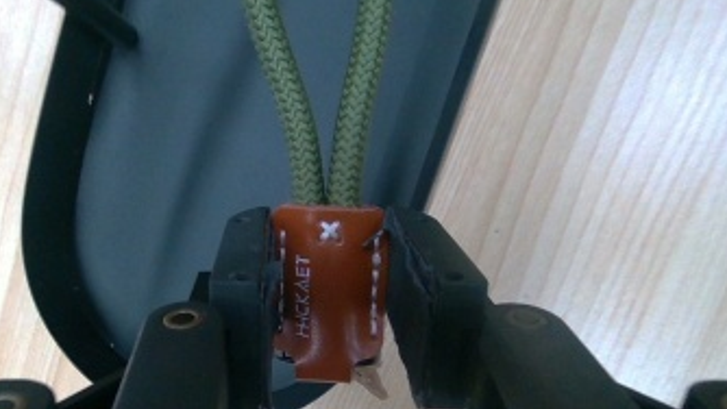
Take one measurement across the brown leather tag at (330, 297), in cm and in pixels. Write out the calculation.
Real size ≈ 3.9 cm
Opposite edges: (330, 207), (330, 381)
Apparent size = 381 - 207 = 174 px
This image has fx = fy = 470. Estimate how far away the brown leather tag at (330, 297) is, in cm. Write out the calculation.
Distance from the camera = focal length × real size / apparent size = 470 × 3.9 / 174 = 10.5 cm
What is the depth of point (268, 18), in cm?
10.2
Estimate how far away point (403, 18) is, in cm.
19.3
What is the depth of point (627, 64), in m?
0.189
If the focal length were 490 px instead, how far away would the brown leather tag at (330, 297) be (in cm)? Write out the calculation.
Distance from the camera = focal length × real size / apparent size = 490 × 3.9 / 174 = 11.0 cm
